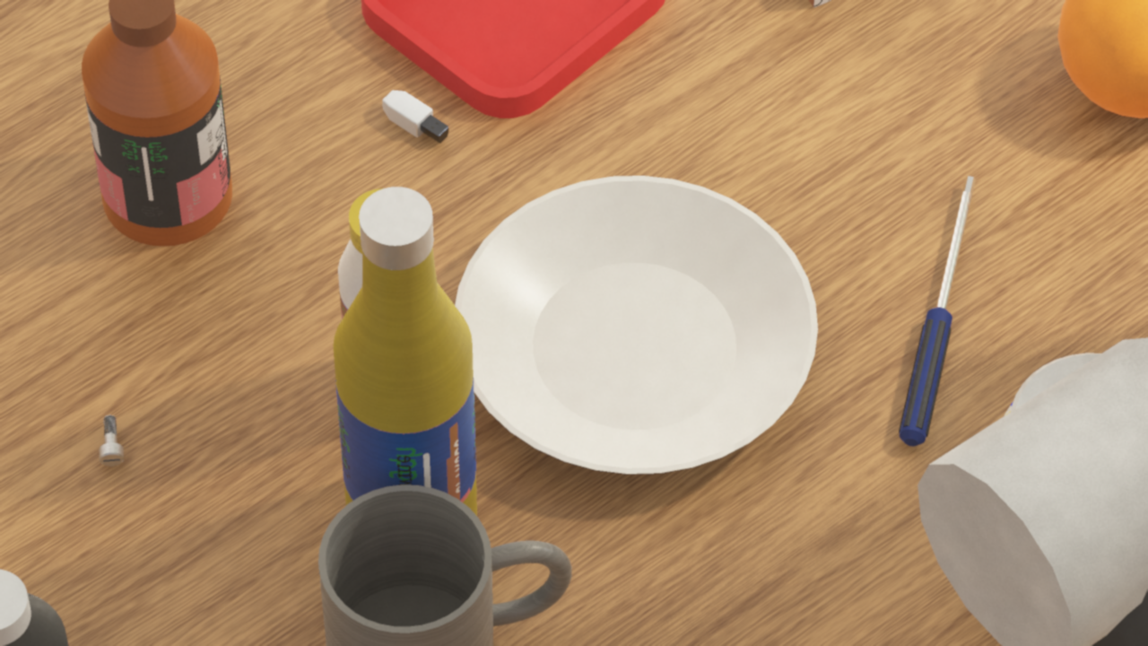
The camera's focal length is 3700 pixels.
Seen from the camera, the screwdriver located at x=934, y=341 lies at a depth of 1.7 m.
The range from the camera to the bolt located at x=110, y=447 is 1.7 m.
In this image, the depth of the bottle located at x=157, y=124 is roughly 1.7 m.
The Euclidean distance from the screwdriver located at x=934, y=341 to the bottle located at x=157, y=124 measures 0.4 m.
